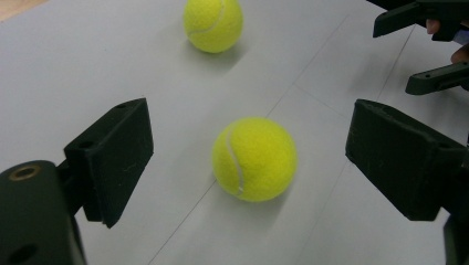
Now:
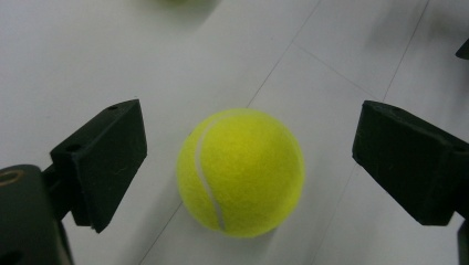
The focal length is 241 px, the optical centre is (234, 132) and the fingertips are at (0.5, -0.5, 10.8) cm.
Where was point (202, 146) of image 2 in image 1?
[231, 134]
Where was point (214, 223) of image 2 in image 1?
[236, 183]
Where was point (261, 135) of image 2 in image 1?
[268, 128]
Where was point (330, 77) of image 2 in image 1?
[321, 109]
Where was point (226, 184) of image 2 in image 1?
[245, 153]
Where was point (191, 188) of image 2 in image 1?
[222, 158]
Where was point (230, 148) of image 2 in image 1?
[248, 133]
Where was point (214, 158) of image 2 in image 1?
[238, 139]
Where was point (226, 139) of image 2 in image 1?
[246, 129]
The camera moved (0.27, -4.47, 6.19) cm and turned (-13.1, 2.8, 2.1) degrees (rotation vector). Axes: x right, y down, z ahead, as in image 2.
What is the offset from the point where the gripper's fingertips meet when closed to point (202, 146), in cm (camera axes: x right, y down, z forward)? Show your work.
Match in image 1: (231, 134)
Lens distortion: small
Corrected for the turn = (231, 134) rotated by (13.1, -2.8, -2.1) degrees = (218, 78)
Disparity in y = 78 - 146 = -68 px
Pixels from centre = 78 - 132 = -54 px
Depth = (focal length · move down - pixels from centre · move ahead) / disparity = (241 · (-4.47) - (-54) · 6.19) / (-68) = (-1077.27 - (-334.26)) / (-68) = -743.01 / (-68) = 10.9 cm
Right of the camera = (x - centre x) · depth / focal length = (202 - 234) · 10.9 / 241 = -1.4 cm
Down from the camera = (y - centre y) · depth / focal length = (146 - 132) · 10.9 / 241 = 0.6 cm
Offset = (right, down, depth) - fingertips = (-1.4, 0.6, 10.9) - (0.5, -0.5, 10.8) = (-1.9, 1.1, 0.1) cm
Between the fingers? maybe
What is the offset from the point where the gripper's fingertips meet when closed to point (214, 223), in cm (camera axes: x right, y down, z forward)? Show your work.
Match in image 1: (236, 183)
Lens distortion: small
Corrected for the turn = (236, 183) rotated by (13.1, -2.8, -2.1) degrees = (225, 127)
Disparity in y = 127 - 223 = -96 px
Pixels from centre = 127 - 132 = -5 px
Depth = (focal length · move down - pixels from centre · move ahead) / disparity = (241 · (-4.47) - (-5) · 6.19) / (-96) = (-1077.27 - (-30.95)) / (-96) = -1046.32 / (-96) = 10.9 cm
Right of the camera = (x - centre x) · depth / focal length = (214 - 234) · 10.9 / 241 = -0.9 cm
Down from the camera = (y - centre y) · depth / focal length = (223 - 132) · 10.9 / 241 = 4.1 cm
Offset = (right, down, depth) - fingertips = (-0.9, 4.1, 10.9) - (0.5, -0.5, 10.8) = (-1.4, 4.6, 0.1) cm
Between the fingers? no
